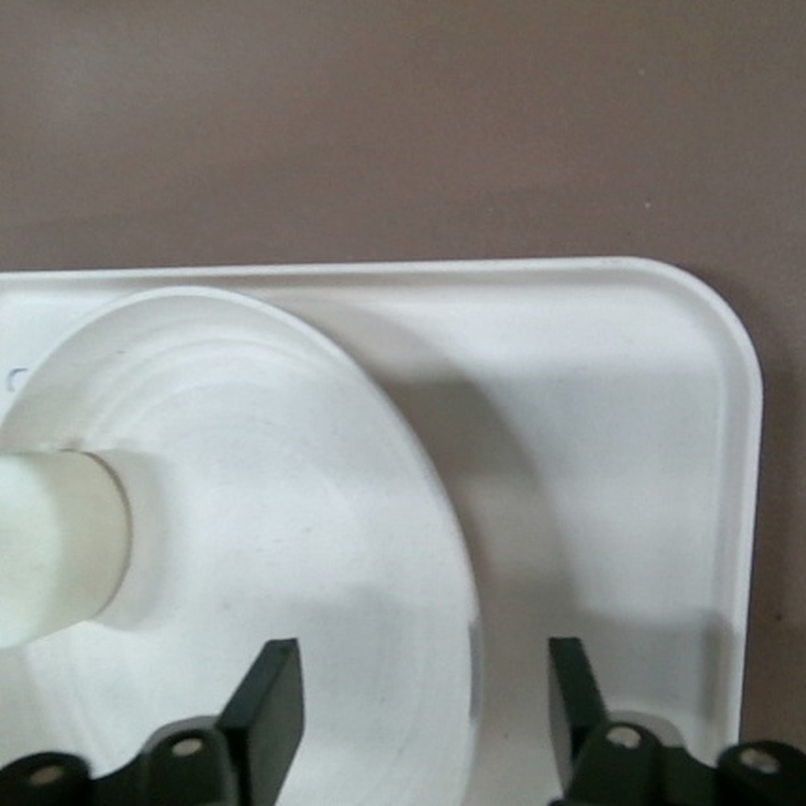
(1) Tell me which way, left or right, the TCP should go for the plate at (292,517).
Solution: It's left for the plate at (292,517).
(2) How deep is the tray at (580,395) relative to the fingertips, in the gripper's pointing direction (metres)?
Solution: Close to 0.032 metres.
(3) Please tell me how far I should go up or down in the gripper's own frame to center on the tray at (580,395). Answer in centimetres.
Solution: Move 6.0 centimetres up.
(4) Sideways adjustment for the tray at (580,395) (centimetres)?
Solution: Close to 4.0 centimetres right.
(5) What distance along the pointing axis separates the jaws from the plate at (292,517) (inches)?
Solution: 2.5 inches along the approach axis.
